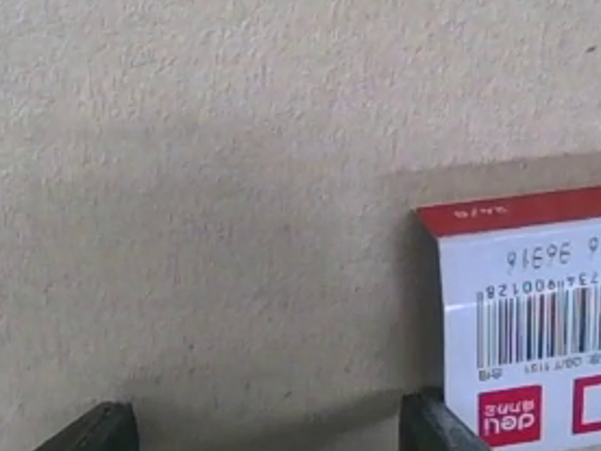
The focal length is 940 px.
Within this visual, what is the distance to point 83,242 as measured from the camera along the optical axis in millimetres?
141

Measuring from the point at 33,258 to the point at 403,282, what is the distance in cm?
5.7

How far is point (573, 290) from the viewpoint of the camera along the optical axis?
13.5 cm

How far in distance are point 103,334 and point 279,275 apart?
0.03 metres

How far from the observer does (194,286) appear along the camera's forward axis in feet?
0.48

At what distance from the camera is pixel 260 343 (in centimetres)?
15.0

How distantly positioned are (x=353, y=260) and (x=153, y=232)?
3.1 cm

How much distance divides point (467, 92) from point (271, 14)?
0.03 meters

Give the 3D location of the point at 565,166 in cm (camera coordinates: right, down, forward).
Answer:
(4.1, -0.9, 14.6)

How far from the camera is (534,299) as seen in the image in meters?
0.14

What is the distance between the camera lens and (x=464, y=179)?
14.5cm

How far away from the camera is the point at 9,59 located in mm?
132

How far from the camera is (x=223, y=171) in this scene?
5.51 inches

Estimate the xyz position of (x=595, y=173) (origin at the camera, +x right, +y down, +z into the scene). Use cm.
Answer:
(4.6, -0.8, 14.7)

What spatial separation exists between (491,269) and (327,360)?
1.33 inches

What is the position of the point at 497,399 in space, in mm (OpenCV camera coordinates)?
(30, 26, 139)

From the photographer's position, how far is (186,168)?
139 millimetres
